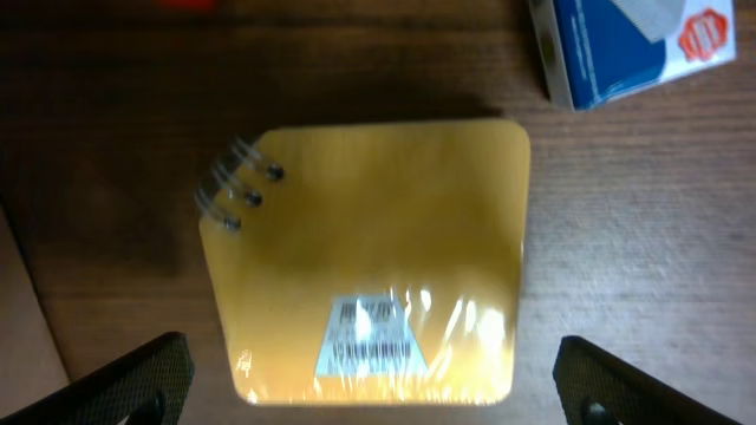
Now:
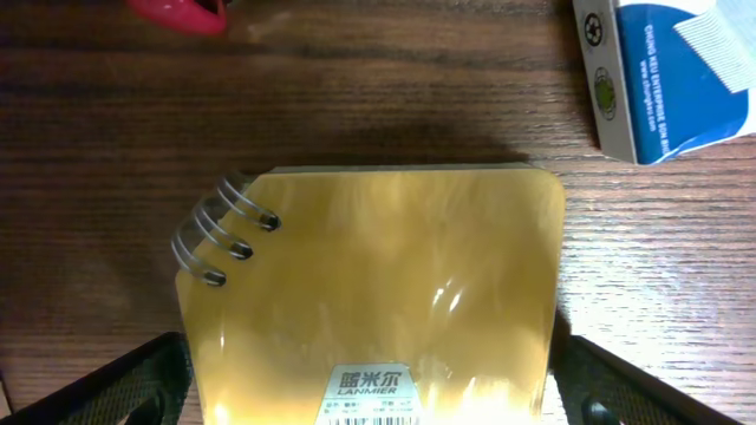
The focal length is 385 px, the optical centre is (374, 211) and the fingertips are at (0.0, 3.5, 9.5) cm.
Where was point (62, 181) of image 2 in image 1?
[87, 144]
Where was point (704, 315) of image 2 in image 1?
[651, 251]
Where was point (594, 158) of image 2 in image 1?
[546, 109]
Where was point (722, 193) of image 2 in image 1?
[663, 138]
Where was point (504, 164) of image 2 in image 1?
[475, 118]
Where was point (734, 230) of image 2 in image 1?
[675, 173]
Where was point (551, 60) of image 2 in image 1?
[502, 21]
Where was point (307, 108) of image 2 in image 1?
[292, 72]
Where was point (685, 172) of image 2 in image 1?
[630, 120]
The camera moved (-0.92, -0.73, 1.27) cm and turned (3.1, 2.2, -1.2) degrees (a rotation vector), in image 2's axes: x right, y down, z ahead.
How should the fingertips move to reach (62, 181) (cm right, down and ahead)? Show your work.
Match in image 1: (87, 144)
Lens distortion: small
Without the rotation = (87, 144) rotated by (-3.1, -2.2, 1.2) degrees = (67, 157)
Shift in y = 157 - 181 = -24 px
Pixels from centre = 157 - 211 = -54 px
Depth = (focal length · move down - pixels from centre · move ahead) / shift = (385 · (-0.73) - (-54) · 1.27) / (-24) = (-281.05 - (-68.58)) / (-24) = -212.47 / (-24) = 8.9 cm
Right of the camera = (x - centre x) · depth / focal length = (62 - 374) · 8.9 / 385 = -7.2 cm
Down from the camera = (y - centre y) · depth / focal length = (181 - 211) · 8.9 / 385 = -0.7 cm
From the fingertips = (right, down, depth) - fingertips = (-7.2, -0.7, 8.9) - (0.0, 3.5, 9.5) = (-7.2, -4.2, -0.6) cm
If I closed now, would that point be between the fingertips? no
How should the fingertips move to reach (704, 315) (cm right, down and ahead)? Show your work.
Match in image 1: (651, 251)
Lens distortion: small
Without the rotation = (651, 251) rotated by (-3.1, -2.2, 1.2) degrees = (630, 276)
Shift in x = 630 - 704 = -74 px
Pixels from centre = 630 - 374 = 256 px
Depth = (focal length · move right - pixels from centre · move ahead) / shift = (385 · (-0.92) - 256 · 1.27) / (-74) = (-354.2 - 325.12) / (-74) = -679.32 / (-74) = 9.2 cm
Right of the camera = (x - centre x) · depth / focal length = (704 - 374) · 9.2 / 385 = 7.9 cm
Down from the camera = (y - centre y) · depth / focal length = (315 - 211) · 9.2 / 385 = 2.5 cm
From the fingertips = (right, down, depth) - fingertips = (7.9, 2.5, 9.2) - (0.0, 3.5, 9.5) = (7.9, -1.0, -0.3) cm
If I closed now, would that point be between the fingertips? no
